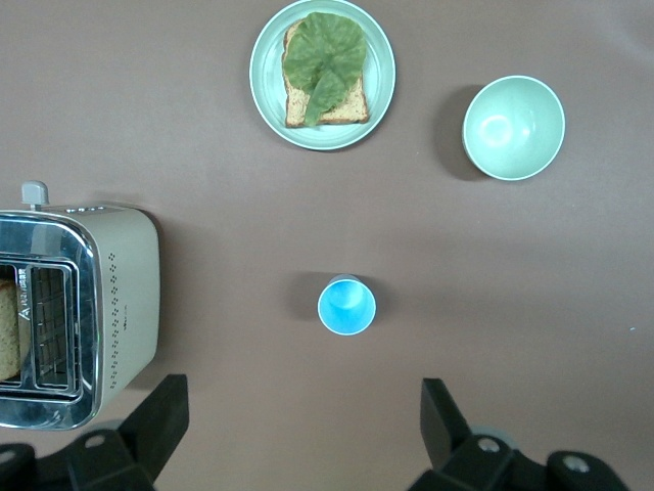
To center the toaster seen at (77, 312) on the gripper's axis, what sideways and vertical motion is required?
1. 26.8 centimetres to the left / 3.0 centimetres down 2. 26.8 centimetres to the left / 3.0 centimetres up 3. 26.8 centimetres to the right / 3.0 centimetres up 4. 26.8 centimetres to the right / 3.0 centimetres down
1
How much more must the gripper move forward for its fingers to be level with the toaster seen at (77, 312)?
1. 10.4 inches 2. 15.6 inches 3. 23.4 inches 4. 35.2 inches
1
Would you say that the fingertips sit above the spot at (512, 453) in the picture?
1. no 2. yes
2
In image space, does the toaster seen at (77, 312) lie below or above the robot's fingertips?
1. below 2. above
2
